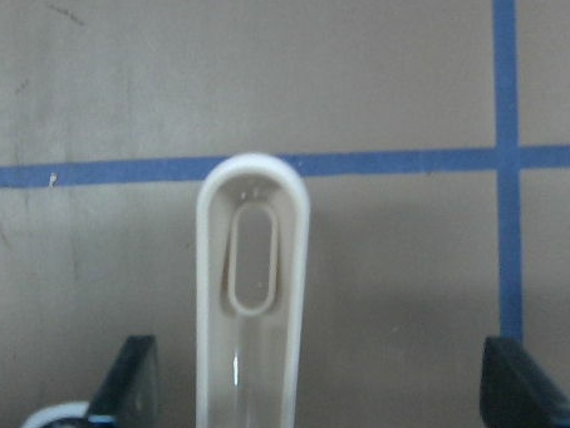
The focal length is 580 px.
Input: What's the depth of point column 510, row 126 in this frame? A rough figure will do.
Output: ~0.25 meters
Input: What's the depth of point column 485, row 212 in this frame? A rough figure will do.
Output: ~0.25 meters
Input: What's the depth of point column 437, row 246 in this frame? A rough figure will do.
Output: ~0.25 meters
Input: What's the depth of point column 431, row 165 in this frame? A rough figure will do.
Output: ~0.25 meters
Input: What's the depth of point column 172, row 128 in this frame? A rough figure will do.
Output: ~0.25 meters
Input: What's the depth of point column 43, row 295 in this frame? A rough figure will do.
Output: ~0.25 meters
